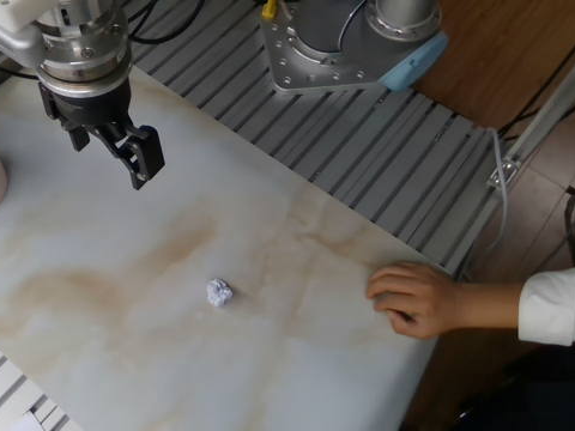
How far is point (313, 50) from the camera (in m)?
1.00
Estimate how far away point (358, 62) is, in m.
0.93
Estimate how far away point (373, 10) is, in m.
0.84
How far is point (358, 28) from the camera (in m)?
0.89
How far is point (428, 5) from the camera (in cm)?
77.8
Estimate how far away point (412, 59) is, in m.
0.85
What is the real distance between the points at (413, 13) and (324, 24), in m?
0.18
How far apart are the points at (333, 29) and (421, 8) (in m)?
0.17
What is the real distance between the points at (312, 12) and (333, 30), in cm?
5.1
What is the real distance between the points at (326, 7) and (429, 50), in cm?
18.4
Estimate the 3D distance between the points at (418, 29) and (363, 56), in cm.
10.4
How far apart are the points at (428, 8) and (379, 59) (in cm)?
11.2
